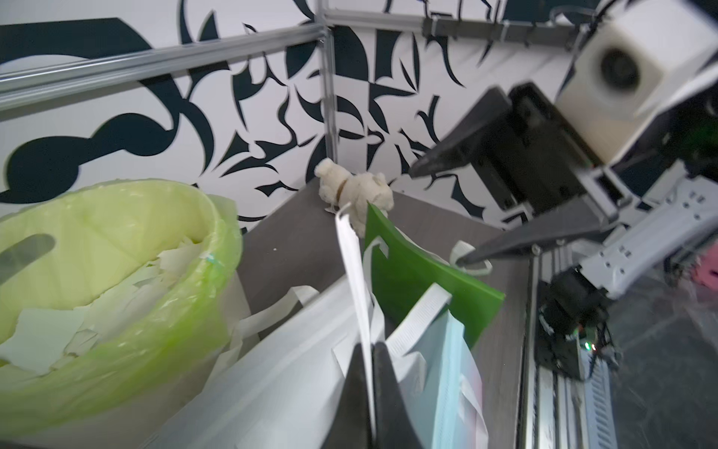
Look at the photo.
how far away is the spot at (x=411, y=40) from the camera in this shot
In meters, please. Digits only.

0.666

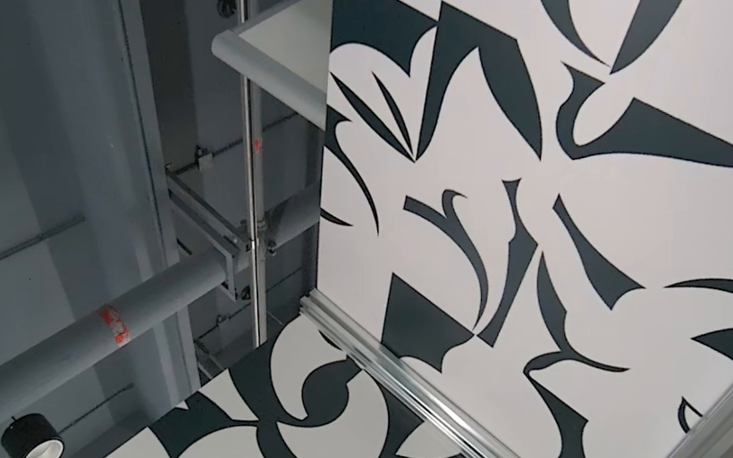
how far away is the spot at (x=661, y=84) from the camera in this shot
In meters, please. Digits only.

0.479

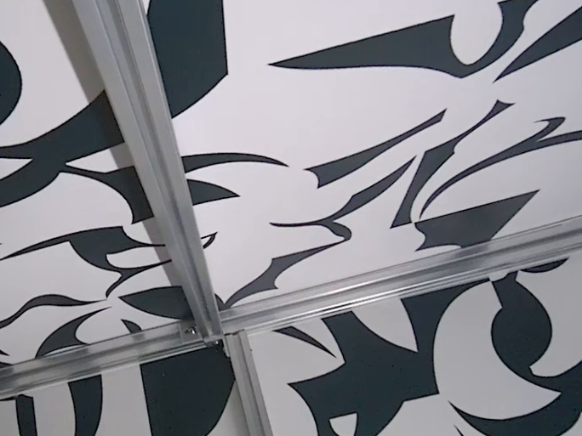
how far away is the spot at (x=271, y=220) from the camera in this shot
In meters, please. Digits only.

0.602

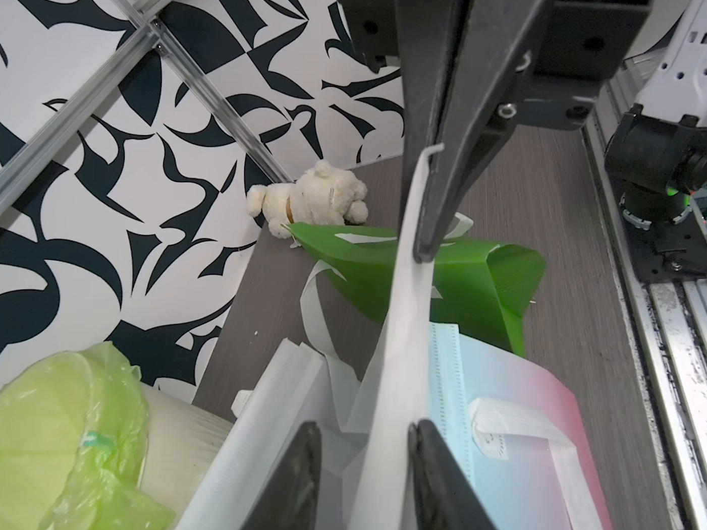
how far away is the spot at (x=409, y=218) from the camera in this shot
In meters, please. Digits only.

0.101

